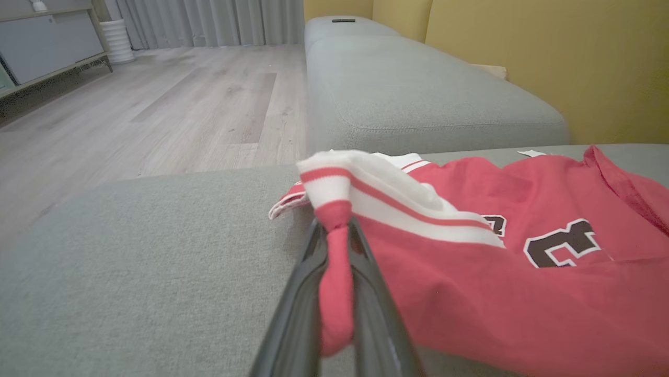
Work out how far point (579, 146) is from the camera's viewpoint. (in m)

Looks like 0.40 m.

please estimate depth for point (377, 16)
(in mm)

Point (377, 16) sits about 2112 mm away.

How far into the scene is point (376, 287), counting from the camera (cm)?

7 cm or so.

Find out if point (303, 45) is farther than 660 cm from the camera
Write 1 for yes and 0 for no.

0

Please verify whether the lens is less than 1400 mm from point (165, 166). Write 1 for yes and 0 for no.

1

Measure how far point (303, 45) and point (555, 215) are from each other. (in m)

About 3.46 m.

